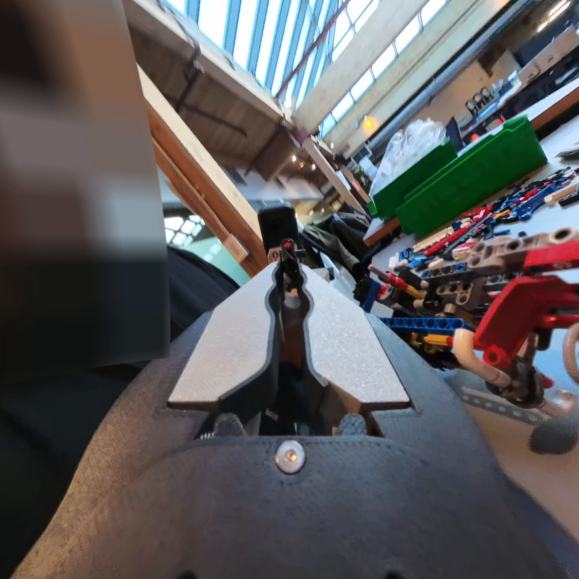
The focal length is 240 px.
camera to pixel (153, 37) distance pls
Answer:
220.2cm
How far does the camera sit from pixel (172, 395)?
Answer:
6.5cm
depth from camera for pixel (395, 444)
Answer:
5.2cm
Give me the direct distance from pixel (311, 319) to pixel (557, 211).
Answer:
41.9cm
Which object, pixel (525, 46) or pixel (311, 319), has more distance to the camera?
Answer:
Pixel (525, 46)
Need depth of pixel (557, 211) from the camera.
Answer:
31.3cm
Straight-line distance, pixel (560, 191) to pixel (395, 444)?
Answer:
48.0cm
